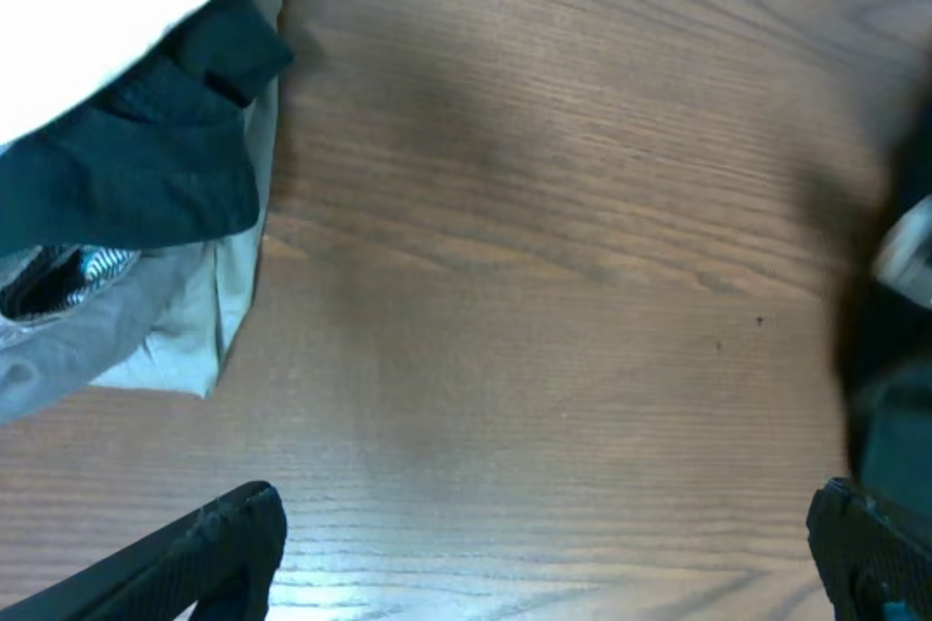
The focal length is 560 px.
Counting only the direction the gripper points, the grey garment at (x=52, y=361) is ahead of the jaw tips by 10.9 cm.
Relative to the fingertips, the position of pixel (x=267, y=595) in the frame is lower.
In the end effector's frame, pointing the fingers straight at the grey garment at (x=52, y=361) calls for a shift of 18.7 cm left and 3.7 cm down.
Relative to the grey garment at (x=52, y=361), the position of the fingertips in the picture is lower.
